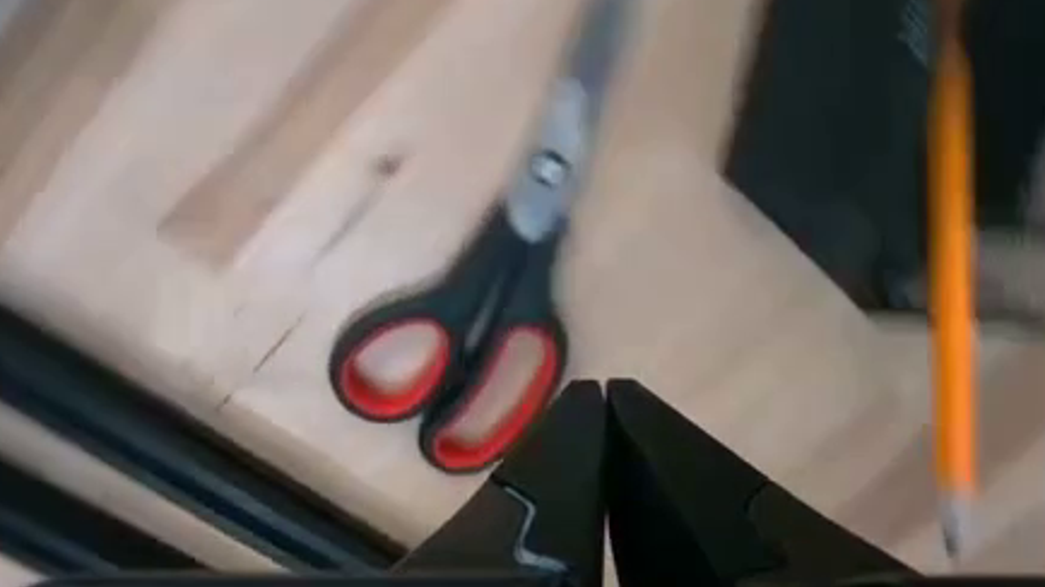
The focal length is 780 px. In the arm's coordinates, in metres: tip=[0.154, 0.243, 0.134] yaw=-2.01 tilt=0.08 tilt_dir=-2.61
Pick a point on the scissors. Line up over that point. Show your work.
Scissors: at (475, 325)
Spot straight below the gripper: (551, 171)
Error right in the image ~ -0.025 m
Error up in the image ~ -0.052 m
Image right, in the arm's axes = (cos(yaw), sin(yaw)) = (cos(-2.01), sin(-2.01)) = (-0.425, -0.905)
Image up, in the arm's axes = (-sin(yaw), cos(yaw)) = (0.905, -0.425)
Move = error right * image right + error up * image up = -0.025 * (-0.425, -0.905) + (-0.052) * (0.905, -0.425) = (-0.036, 0.045) m
Target = tip + move = (0.154, 0.243) + (-0.036, 0.045) = (0.118, 0.288) m
Distance to move = sqrt((-0.036)**2 + 0.045**2) = 0.058 m
Already lined up (within 0.02 m)? 0.058 >= 0.02, so no
